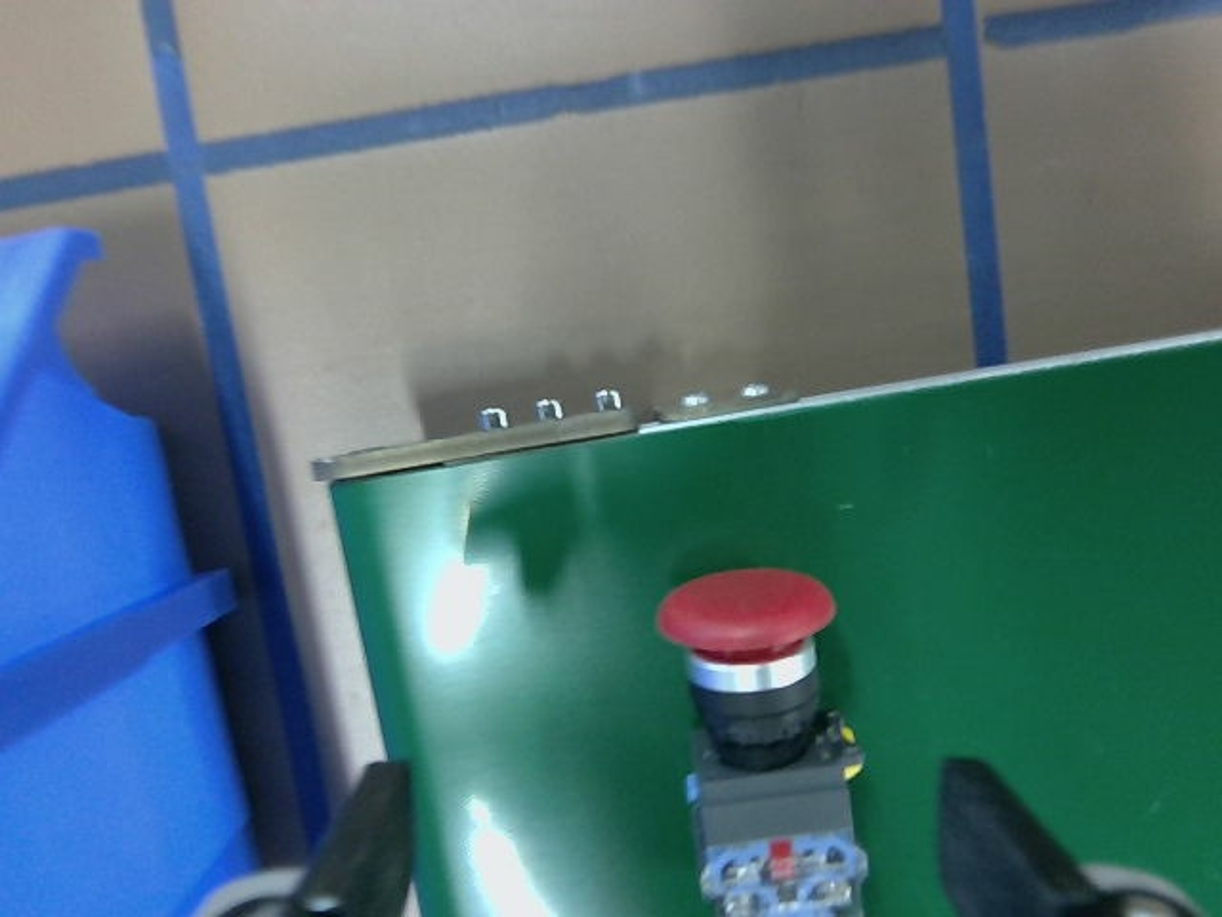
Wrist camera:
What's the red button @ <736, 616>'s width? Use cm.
2.2
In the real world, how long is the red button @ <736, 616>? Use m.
0.042
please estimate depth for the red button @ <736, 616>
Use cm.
21.1
